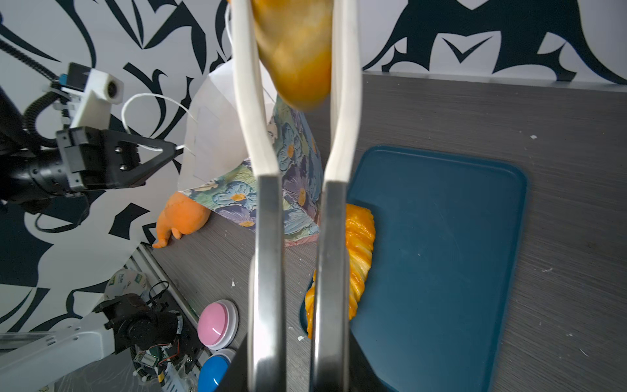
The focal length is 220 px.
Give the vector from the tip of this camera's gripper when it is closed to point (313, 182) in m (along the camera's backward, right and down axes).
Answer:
(-0.272, 0.024, -0.075)

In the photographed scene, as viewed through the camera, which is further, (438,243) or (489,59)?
(489,59)

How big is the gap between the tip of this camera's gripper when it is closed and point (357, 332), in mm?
315

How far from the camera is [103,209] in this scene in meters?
0.593

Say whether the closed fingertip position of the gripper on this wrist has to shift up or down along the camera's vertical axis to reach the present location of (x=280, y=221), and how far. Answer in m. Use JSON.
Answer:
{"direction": "up", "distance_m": 0.044}

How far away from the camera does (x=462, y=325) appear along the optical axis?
1.010 ft

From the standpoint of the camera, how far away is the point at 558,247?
30.4 centimetres

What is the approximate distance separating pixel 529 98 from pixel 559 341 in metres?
0.370

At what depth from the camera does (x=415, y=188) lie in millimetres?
407

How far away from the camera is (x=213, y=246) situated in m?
0.566

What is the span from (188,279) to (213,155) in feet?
1.159

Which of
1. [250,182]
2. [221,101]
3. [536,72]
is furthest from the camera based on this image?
[536,72]

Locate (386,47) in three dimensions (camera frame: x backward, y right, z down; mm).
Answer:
(-542, 216, -348)

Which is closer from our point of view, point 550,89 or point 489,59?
point 550,89

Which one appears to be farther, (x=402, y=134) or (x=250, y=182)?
(x=402, y=134)

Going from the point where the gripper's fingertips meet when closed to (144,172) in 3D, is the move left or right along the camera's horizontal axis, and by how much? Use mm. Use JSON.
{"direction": "left", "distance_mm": 204}

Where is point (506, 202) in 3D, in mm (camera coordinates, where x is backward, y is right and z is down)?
(-346, 326, 6)

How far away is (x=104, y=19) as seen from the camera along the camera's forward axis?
1.580 ft

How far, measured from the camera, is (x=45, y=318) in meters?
0.578

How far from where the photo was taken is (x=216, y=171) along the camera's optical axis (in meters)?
0.349

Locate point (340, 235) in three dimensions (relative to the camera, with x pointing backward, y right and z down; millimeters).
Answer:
(-65, 12, 10)

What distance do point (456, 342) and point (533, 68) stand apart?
0.487 metres

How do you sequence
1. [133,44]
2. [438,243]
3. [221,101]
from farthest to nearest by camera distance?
[133,44] > [221,101] > [438,243]

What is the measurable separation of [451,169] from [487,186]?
58 millimetres

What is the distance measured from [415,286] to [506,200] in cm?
19.2

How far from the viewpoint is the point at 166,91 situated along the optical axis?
61.5cm

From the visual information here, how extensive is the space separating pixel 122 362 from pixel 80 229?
32.9 cm
